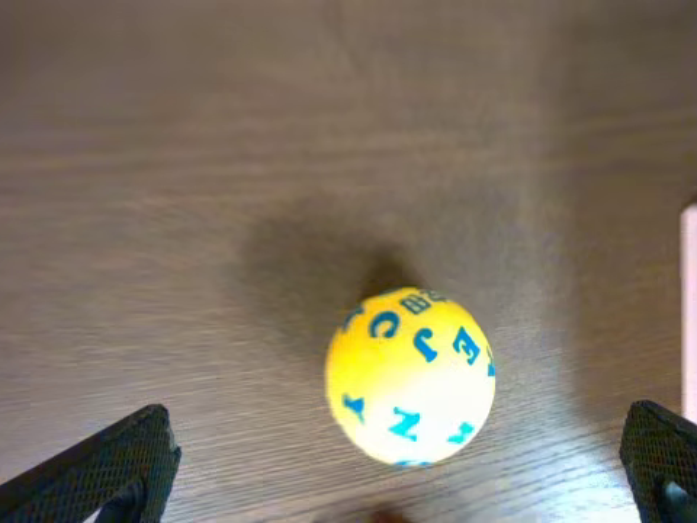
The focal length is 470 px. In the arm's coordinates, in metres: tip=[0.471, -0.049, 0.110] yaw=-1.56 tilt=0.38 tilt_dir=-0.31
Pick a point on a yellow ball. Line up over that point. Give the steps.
Yellow ball: at (410, 369)
Spot straight below the gripper: (376, 342)
Error right in the picture: about 0.011 m
Error up in the picture: about -0.008 m
Picture right, in the arm's axes = (cos(yaw), sin(yaw)) = (cos(-1.56), sin(-1.56)) = (0.011, -1.000)
Picture up, in the arm's axes = (-sin(yaw), cos(yaw)) = (1.000, 0.011)
Move = error right * picture right + error up * picture up = 0.011 * (0.011, -1.000) + (-0.008) * (1.000, 0.011) = (-0.008, -0.011) m
Goal = tip + move = (0.471, -0.049) + (-0.008, -0.011) = (0.463, -0.060) m
Distance to move = sqrt((-0.008)^2 + (-0.011)^2) = 0.014 m
Lined up before moving (within 0.02 m)? 0.014 < 0.02, so yes
